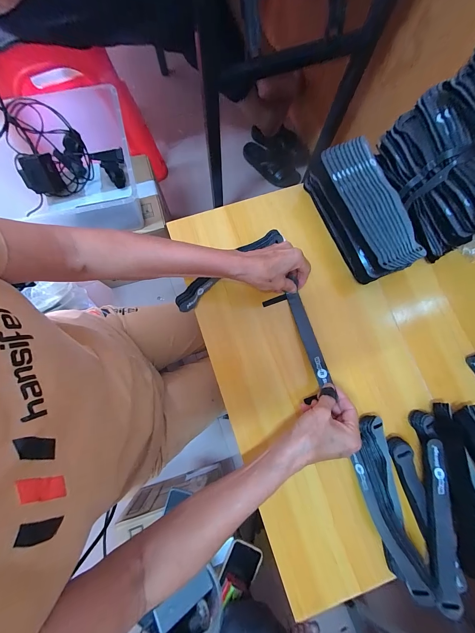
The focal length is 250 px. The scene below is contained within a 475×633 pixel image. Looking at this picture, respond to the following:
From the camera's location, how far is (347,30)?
0.540 m

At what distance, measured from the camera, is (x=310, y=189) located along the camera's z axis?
419mm

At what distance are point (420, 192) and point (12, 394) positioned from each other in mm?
544

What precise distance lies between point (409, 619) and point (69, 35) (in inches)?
66.42

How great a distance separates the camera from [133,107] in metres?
0.879

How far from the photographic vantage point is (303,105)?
1046 mm

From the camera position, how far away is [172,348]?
47.8 cm

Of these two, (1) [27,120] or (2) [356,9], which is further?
(1) [27,120]

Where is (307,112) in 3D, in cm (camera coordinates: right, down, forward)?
(29.6, -87.0, 106.7)

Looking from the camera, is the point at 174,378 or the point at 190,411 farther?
the point at 174,378

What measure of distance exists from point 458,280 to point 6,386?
60.4 centimetres

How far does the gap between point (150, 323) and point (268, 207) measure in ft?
0.999

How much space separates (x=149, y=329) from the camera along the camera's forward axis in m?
0.473

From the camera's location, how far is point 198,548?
263mm

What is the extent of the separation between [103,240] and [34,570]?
29.2 cm

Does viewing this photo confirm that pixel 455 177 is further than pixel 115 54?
No

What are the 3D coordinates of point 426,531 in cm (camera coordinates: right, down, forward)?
(24.9, 28.4, 33.0)

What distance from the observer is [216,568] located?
1.960 feet

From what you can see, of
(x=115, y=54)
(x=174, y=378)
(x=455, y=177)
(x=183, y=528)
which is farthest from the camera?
(x=115, y=54)

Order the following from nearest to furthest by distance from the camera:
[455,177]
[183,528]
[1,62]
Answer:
[183,528], [455,177], [1,62]

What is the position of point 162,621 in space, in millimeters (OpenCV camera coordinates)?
(-151, 619, 508)

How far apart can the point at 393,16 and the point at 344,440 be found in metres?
0.828

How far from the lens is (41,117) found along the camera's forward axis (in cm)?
57.0
